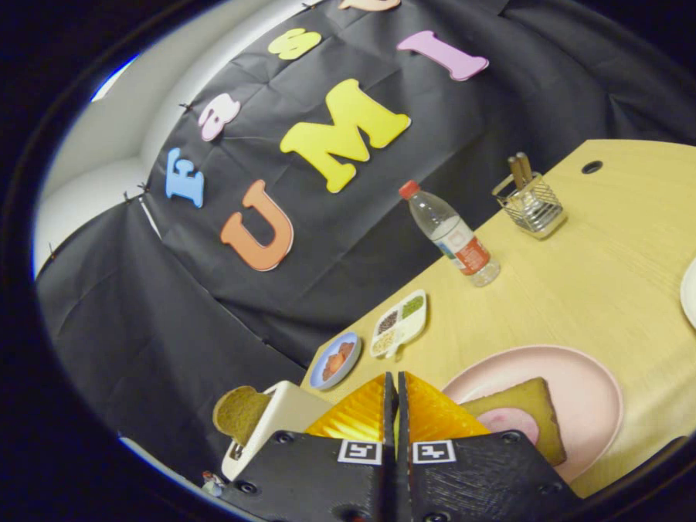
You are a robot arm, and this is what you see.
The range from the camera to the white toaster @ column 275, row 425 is 19.6 cm.
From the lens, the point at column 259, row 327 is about 101.0 cm away.
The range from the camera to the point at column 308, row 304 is 93.6 cm.
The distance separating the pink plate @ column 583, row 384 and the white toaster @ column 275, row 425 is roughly 29.9 cm.
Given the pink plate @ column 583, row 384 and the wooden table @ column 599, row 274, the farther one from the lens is the wooden table.
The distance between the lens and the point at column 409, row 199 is 37.0 cm.
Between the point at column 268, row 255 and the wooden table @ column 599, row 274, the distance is 95.6 cm.
